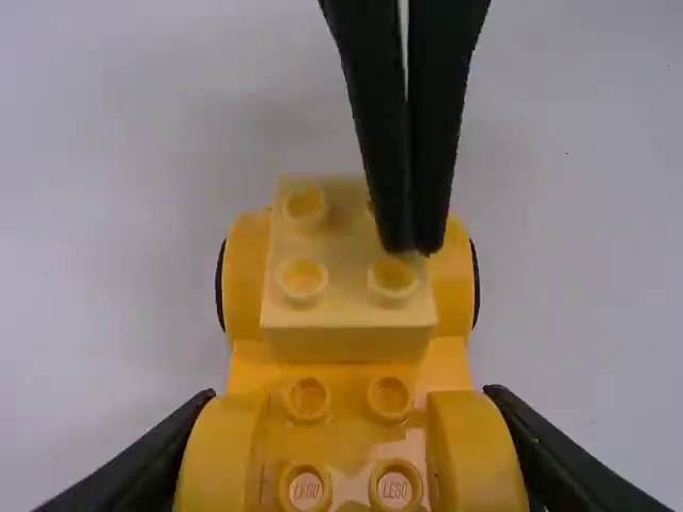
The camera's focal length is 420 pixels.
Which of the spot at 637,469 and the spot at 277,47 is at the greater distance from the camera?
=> the spot at 277,47
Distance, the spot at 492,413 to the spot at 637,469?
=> around 49 millimetres
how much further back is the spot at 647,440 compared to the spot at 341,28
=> around 38 millimetres
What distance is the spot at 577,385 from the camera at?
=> around 105 millimetres
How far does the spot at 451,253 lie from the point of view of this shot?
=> around 92 millimetres
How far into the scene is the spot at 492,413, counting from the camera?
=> around 76 millimetres
